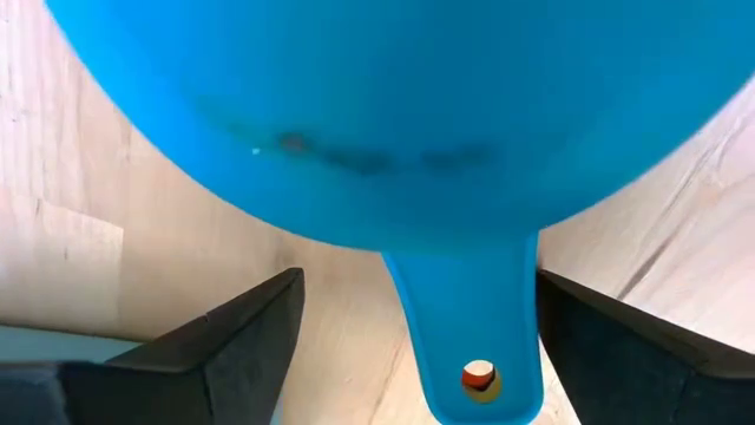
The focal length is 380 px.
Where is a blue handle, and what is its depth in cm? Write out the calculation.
Location: (465, 291)
Edge pixels: (412, 344), (535, 328)
Size in pixels = √((535 - 412)² + (344 - 328)²) = 124 px
Actual size ≈ 3.2 cm
Depth = focal length · actual size / size in pixels = 380 · 3.2 / 124 = 9.8 cm
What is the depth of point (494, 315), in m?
0.096
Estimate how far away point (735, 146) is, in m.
0.082
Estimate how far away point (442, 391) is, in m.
0.104
